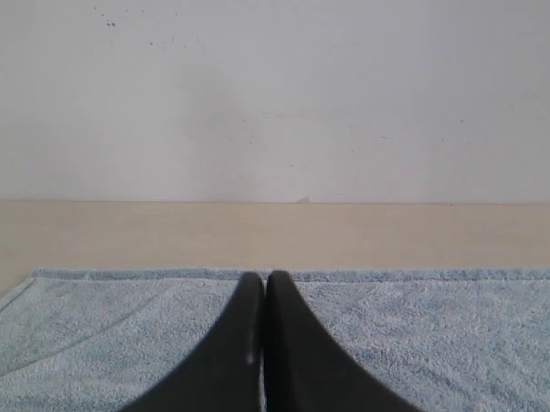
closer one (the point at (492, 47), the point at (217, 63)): point at (492, 47)
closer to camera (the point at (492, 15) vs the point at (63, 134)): point at (492, 15)
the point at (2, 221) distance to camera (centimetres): 85
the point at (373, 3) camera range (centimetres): 58
